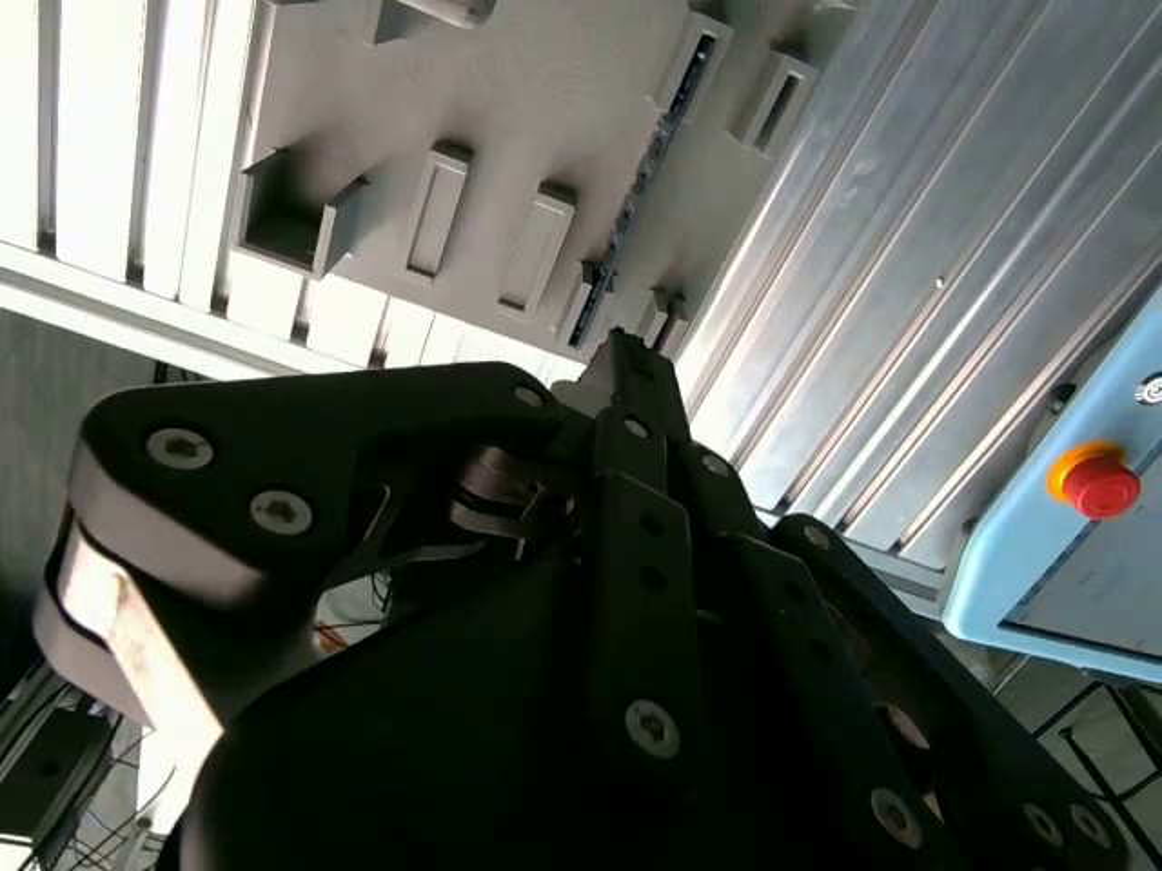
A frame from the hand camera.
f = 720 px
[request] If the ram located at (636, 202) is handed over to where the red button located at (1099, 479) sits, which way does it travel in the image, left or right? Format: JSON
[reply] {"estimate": "right"}
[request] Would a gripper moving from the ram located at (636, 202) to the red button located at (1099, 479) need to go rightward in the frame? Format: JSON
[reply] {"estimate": "yes"}
